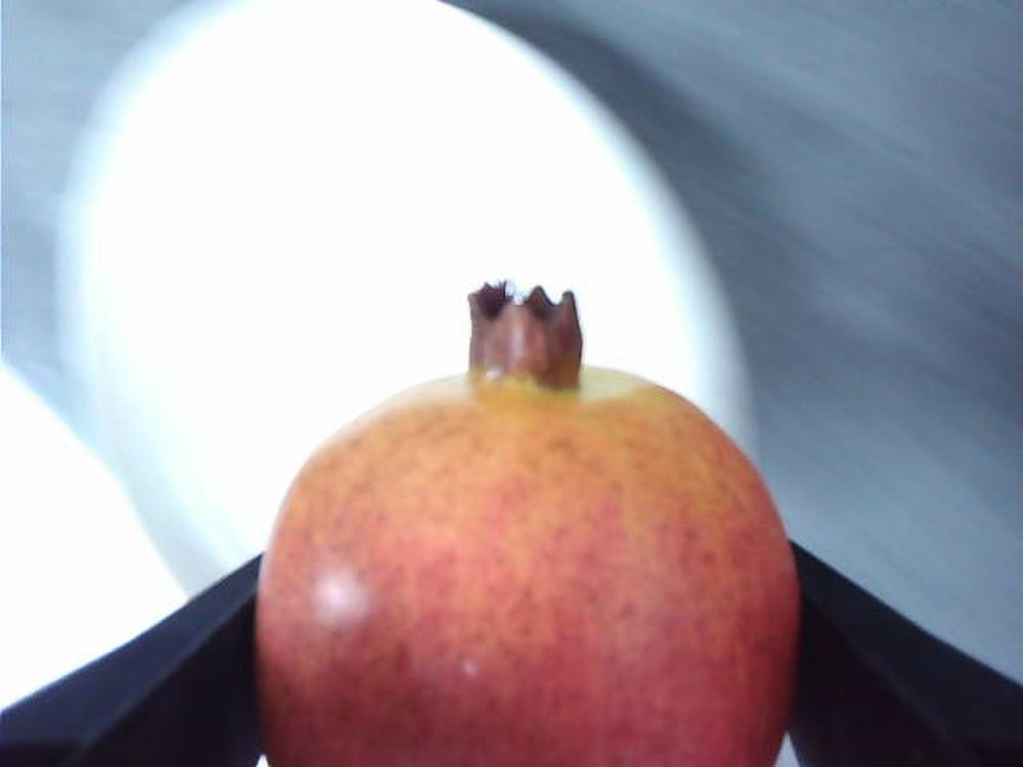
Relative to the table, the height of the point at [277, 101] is 1.6 cm.
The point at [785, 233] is 0.0 cm above the table.
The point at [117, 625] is 0.0 cm above the table.
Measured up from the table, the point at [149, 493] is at 2.3 cm.
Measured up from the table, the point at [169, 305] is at 1.6 cm.
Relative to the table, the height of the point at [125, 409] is 2.2 cm.
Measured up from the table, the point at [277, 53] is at 2.0 cm.
